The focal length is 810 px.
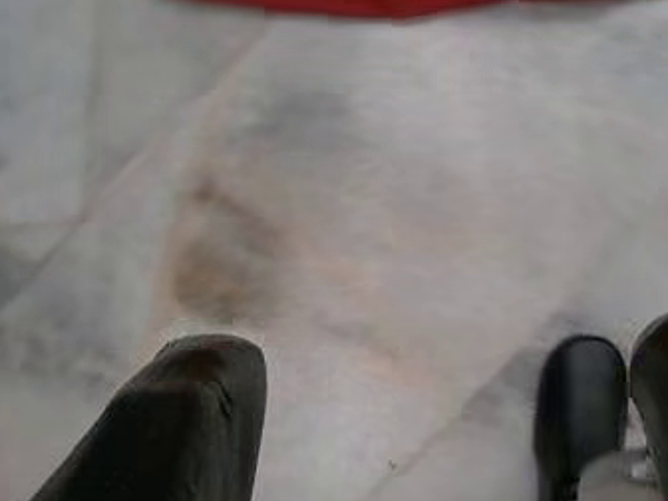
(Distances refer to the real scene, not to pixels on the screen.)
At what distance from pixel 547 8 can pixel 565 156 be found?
0.11m

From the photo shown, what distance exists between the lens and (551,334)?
616mm

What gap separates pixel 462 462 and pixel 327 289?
174 mm

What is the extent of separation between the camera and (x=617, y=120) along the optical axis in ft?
2.02

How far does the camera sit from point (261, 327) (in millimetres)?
636

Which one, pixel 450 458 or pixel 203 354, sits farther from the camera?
pixel 450 458

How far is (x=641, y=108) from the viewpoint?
2.016 ft

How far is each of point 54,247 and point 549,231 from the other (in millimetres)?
388

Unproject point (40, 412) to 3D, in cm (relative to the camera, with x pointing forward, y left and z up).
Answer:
(64.4, 23.2, -13.0)

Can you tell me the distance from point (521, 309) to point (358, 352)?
13.3 cm

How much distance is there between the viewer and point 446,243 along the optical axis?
0.63 m

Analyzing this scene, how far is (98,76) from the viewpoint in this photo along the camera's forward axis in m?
0.65

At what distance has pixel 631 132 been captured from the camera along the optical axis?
61.5cm

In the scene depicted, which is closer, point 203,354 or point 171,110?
point 203,354

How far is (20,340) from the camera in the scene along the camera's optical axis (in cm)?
64.7

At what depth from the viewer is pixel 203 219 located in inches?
25.26

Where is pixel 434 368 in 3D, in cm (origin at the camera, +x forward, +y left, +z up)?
(62.2, -7.9, -9.4)

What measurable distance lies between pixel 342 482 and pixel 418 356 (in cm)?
11.6

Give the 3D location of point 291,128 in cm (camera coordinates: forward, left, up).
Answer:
(63.8, 3.3, 9.4)

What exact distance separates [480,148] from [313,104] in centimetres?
13.4

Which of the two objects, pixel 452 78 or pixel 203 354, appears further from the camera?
pixel 452 78
